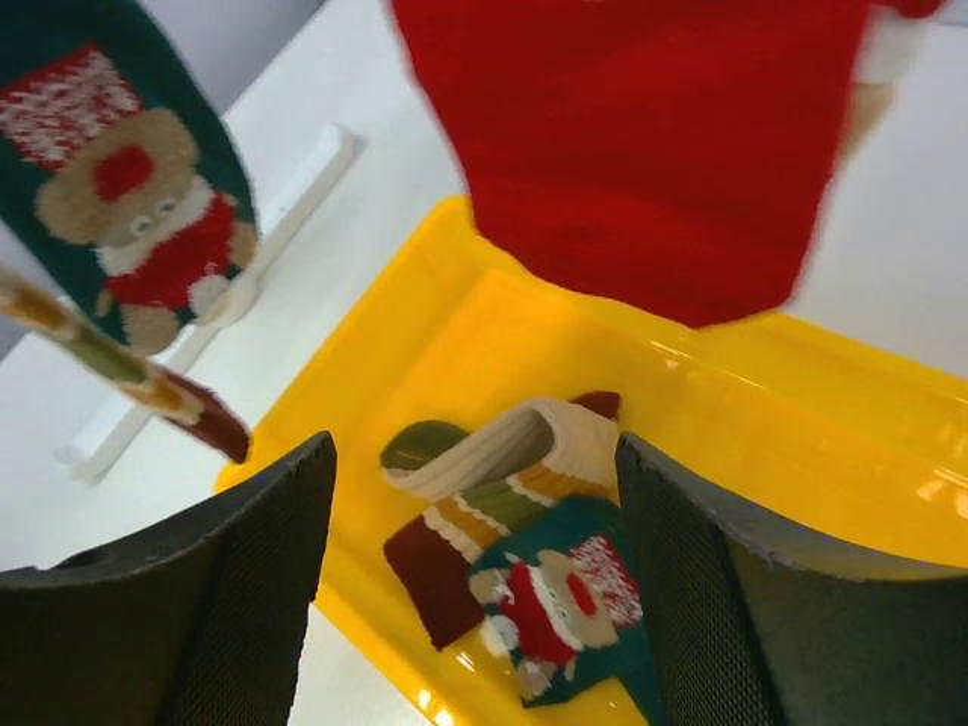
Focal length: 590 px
Prompt: Which one's closer to my fingers, the dark teal sock at pixel (572, 598) or the brown-striped sock at pixel (499, 451)?
Response: brown-striped sock

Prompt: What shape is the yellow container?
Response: Rectangular with rounded corners

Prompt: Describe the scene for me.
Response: A yellow tray sits on a white surface with a few socks in it, including a striped one and a dark green one with a festive character on it. More fabric items are in view above and to the left of the tray, including another sock with the same kind of character. Two dark gripper fingers reach in from the bottom of the frame.

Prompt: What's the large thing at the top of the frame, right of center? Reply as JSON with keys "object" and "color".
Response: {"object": "piece of fabric", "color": "red"}

